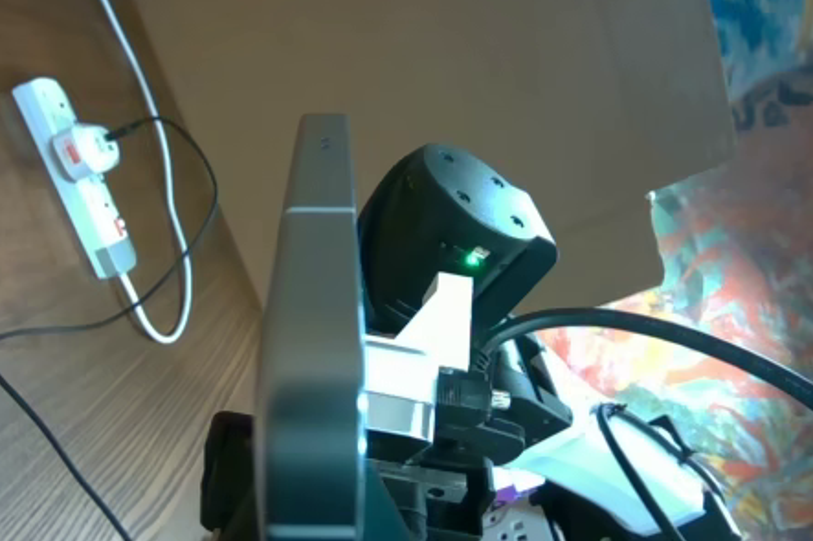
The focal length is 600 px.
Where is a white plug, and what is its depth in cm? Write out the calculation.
Pixel: (87, 153)
Endpoints: (75, 124), (97, 173)
Span in pixels = √((97 - 75)² + (173 - 124)²) = 54 px
Physical span ≈ 4.8 cm
Depth = focal length × physical span / span in pixels = 600 × 4.8 / 54 = 53.3 cm
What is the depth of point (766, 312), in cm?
189.6
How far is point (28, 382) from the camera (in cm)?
46.9
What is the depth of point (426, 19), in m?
0.88
